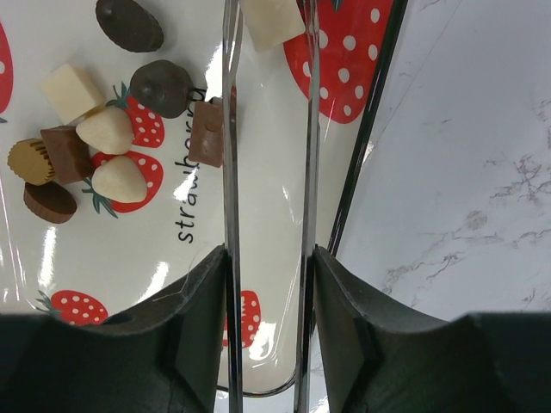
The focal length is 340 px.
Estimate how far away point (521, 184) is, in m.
0.200
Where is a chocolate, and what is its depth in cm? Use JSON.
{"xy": [67, 151], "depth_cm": 20.9}
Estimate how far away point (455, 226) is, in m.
0.215
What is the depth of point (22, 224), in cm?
25.6
